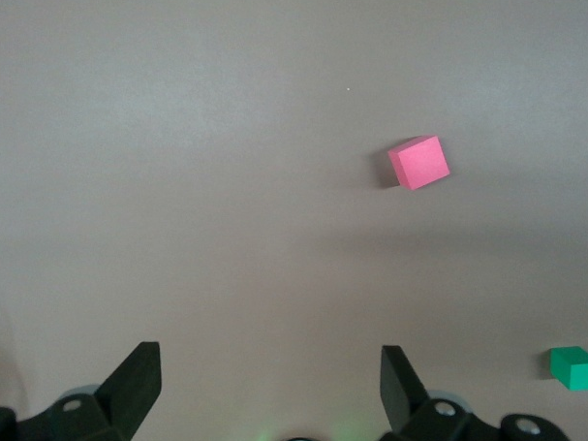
Camera distance of point (529, 207)? Roughly is fine. Reply in plain English. Answer: The camera is 0.61 m from point (529, 207).
Guess how far point (415, 212) is from the lens. Roughly is fine. Reply in plain English. Answer: Depth: 0.61 m.
Which is farther away in this picture, point (129, 396) or point (197, 10)? Reply in plain English. Answer: The farther one is point (197, 10).
Point (366, 374) is how far from the camera? Roughly is fine. Reply in plain English. Answer: Point (366, 374) sits about 0.68 m away.
Compute the norm of the vector from point (415, 212) to point (301, 377). Roughly is fine. Reply in plain English. Answer: Roughly 0.36 m in a straight line.
